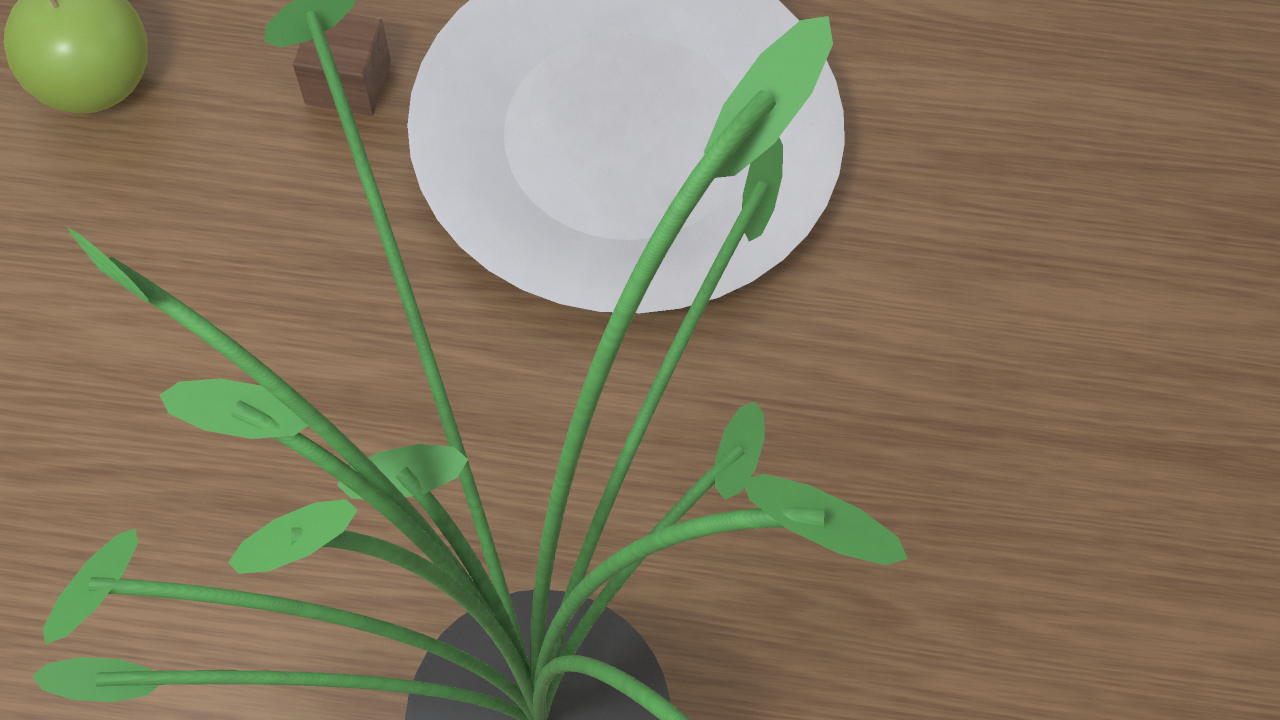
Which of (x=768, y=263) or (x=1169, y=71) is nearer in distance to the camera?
(x=768, y=263)

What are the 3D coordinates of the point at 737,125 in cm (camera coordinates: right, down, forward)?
(1.7, -4.1, 25.4)

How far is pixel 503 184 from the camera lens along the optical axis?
2.189 feet

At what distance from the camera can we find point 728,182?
674mm

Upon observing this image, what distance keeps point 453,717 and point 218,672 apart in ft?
0.334

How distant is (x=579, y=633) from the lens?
0.438 meters

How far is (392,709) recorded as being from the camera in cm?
57.2

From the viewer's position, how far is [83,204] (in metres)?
0.664

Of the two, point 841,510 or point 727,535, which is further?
point 727,535

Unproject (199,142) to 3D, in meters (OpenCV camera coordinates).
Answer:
(-0.208, -0.103, 0.680)

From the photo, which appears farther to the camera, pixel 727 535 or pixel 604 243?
pixel 604 243

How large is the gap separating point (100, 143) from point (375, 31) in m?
0.141

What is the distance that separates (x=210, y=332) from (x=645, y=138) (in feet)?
1.324

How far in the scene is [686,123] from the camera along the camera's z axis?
68.8 cm

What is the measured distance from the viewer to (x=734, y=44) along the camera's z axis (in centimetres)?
70.1

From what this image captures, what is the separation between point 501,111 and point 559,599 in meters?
0.272

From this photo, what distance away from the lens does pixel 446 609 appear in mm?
589
